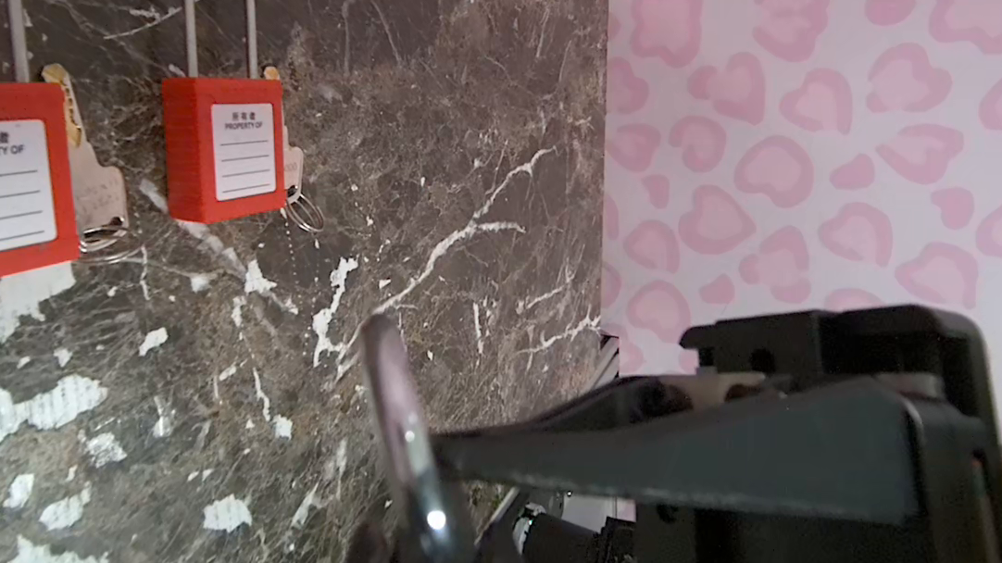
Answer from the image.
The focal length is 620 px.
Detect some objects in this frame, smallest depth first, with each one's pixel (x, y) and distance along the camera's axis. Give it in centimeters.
- metal key: [99, 191]; 19.5 cm
- metal key: [298, 210]; 27.3 cm

